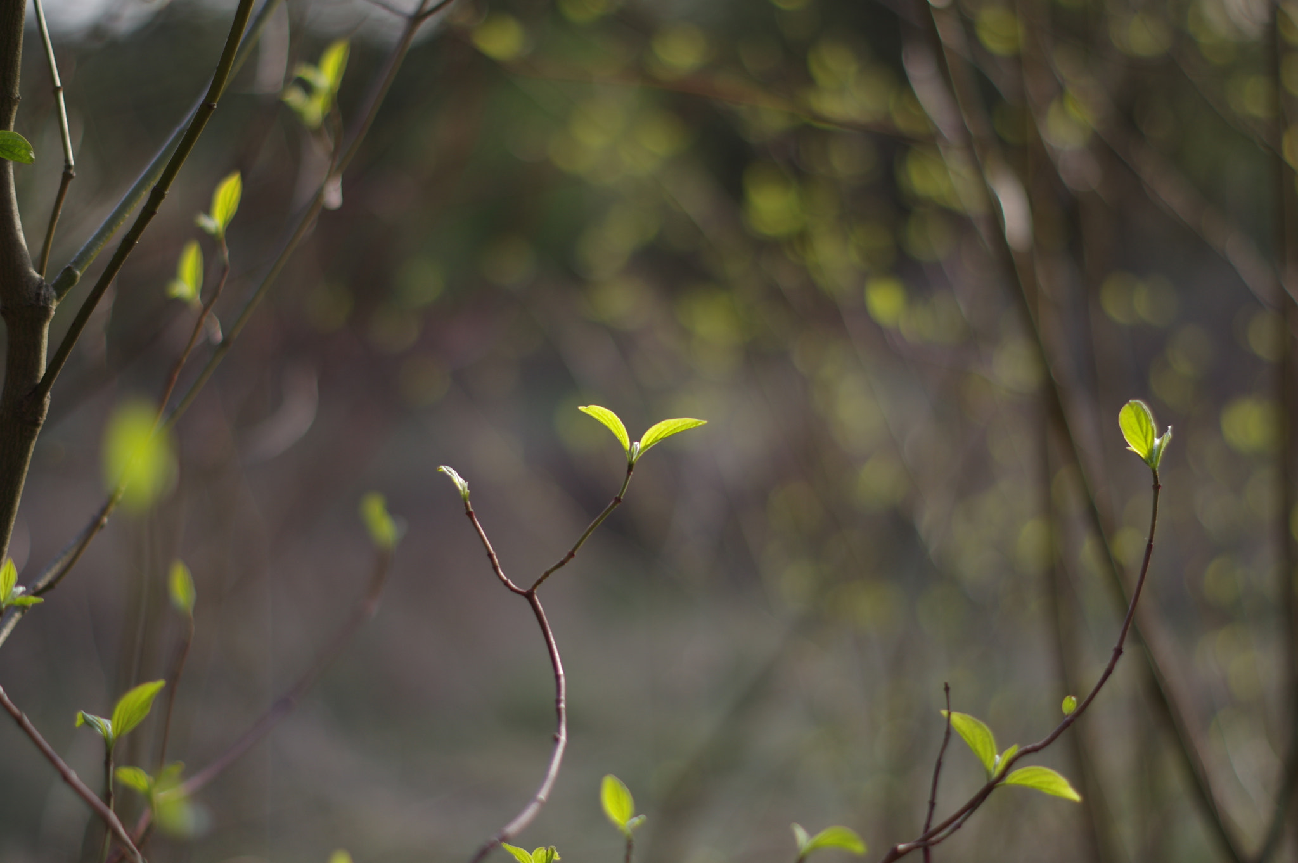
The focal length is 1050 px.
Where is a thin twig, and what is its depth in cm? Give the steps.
Location: (589, 528)
Endpoints: (533, 589), (635, 464)
Span in pixels = √((635 - 533)² + (589 - 464)²) = 161 px
Actual span ≈ 4.8 cm
Depth = focal length × actual span / span in pixels = 1050 × 4.8 / 161 = 31.3 cm
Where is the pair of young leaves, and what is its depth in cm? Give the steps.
Location: (1001, 760)
Endpoints: (942, 715), (1080, 799)
Span in pixels = √((1080 - 942)² + (799 - 715)²) = 162 px
Actual span ≈ 5.0 cm
Depth = focal length × actual span / span in pixels = 1050 × 5.0 / 162 = 32.4 cm
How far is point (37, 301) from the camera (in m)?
0.293
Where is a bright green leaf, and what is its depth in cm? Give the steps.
Location: (138, 454)
Endpoints: (130, 401), (144, 507)
Span in pixels = √((144 - 130)² + (507 - 401)²) = 107 px
Actual span ≈ 3.6 cm
Depth = focal length × actual span / span in pixels = 1050 × 3.6 / 107 = 35.3 cm
